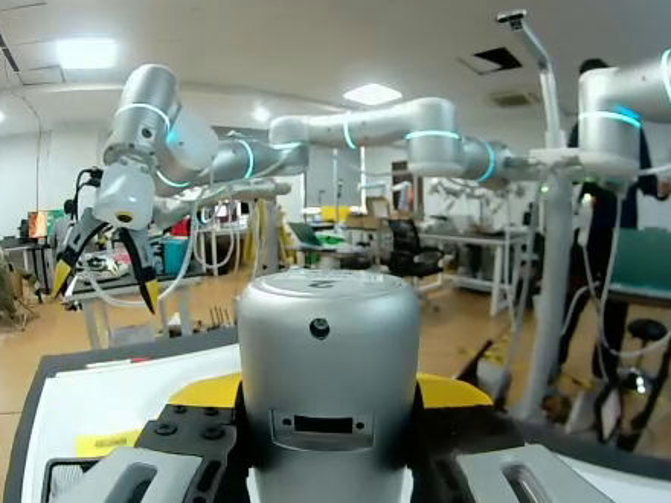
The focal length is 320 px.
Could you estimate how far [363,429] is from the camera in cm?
7.2

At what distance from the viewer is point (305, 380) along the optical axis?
0.233 feet

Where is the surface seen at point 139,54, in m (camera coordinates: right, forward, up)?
(-1.946, 2.310, 1.928)

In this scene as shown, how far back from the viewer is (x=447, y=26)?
2.17 meters

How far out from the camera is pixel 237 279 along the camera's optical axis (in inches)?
175.19

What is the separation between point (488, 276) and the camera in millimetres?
3474

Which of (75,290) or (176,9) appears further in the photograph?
(176,9)

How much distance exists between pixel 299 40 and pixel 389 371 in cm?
318.6

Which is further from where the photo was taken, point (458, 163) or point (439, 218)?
point (439, 218)

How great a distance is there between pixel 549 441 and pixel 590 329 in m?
2.71

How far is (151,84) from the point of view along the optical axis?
39.8 centimetres

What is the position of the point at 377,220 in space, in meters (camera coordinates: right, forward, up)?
(0.574, 4.389, 0.426)

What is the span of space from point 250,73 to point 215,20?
1.21m

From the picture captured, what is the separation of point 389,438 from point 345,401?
0.062 feet

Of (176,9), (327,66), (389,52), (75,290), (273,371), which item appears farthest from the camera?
(327,66)

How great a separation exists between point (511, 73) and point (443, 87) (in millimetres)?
962

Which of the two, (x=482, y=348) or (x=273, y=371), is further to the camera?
(x=482, y=348)

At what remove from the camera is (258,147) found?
707 millimetres

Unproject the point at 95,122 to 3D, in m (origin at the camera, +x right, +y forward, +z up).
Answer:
(-3.503, 3.458, 1.831)

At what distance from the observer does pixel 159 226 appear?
1.55 metres

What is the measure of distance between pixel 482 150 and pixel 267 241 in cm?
186.0

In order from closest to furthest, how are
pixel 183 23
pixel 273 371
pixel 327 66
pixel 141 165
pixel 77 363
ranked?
pixel 273 371, pixel 141 165, pixel 77 363, pixel 183 23, pixel 327 66

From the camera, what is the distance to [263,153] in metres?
0.72
